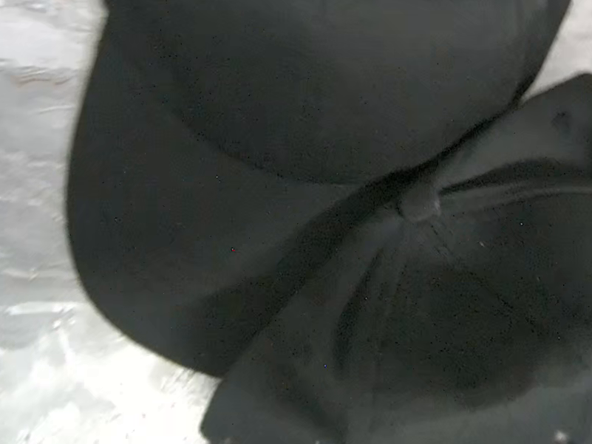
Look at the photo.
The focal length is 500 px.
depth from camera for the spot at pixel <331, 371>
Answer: 0.16 metres
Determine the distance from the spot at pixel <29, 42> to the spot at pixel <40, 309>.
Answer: 0.10 metres
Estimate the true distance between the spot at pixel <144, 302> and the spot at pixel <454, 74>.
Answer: 0.14 metres
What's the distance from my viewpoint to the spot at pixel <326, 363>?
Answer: 0.16 metres
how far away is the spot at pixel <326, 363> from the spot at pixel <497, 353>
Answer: 0.05 metres
